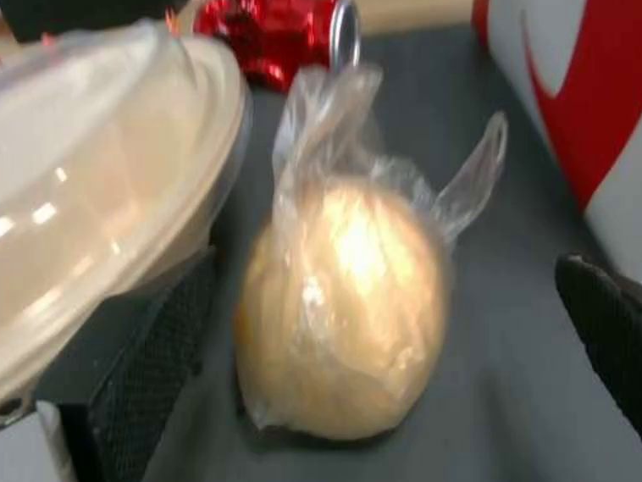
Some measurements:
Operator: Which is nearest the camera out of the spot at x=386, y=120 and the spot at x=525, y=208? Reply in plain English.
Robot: The nearer one is the spot at x=525, y=208.
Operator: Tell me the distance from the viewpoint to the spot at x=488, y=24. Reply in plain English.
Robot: It's roughly 29.8 cm from the lens.
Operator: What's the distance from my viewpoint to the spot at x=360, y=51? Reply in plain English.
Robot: Roughly 37.5 cm.
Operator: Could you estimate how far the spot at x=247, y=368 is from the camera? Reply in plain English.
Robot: Roughly 12.7 cm from the viewpoint.
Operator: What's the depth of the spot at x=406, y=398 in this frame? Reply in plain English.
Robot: The spot at x=406, y=398 sits about 12.4 cm away.
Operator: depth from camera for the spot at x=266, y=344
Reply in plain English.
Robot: Roughly 12.0 cm.
